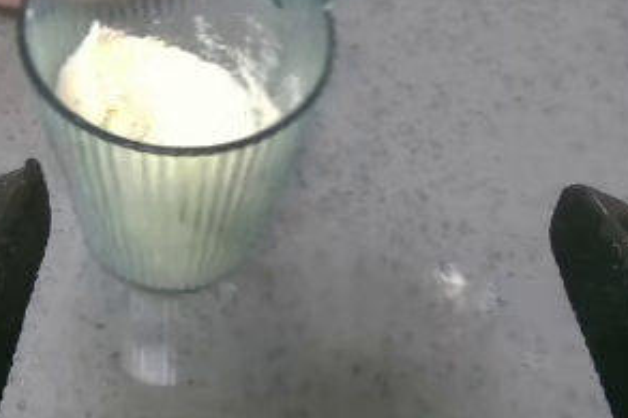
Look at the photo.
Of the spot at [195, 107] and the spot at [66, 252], the spot at [66, 252] is lower.
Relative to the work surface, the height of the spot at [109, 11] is 7.8 centimeters.
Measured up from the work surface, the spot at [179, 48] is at 5.9 centimeters.
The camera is 24.9 centimeters above the work surface.
